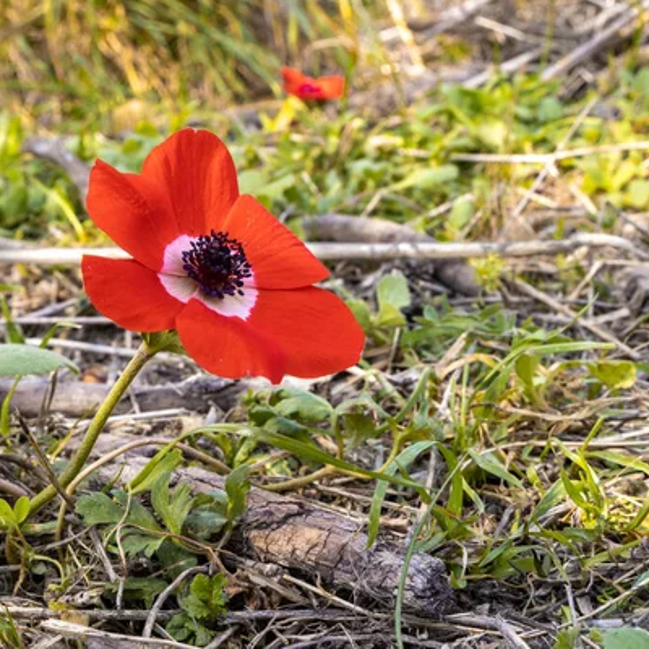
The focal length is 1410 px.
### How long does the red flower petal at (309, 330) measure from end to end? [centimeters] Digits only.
3.5

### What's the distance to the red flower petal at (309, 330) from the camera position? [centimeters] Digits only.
27.2

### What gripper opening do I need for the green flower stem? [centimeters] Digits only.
0.3

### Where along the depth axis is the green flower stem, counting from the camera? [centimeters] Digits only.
26.9

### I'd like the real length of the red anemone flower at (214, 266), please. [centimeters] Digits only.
6.1

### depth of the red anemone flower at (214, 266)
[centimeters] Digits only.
27.5

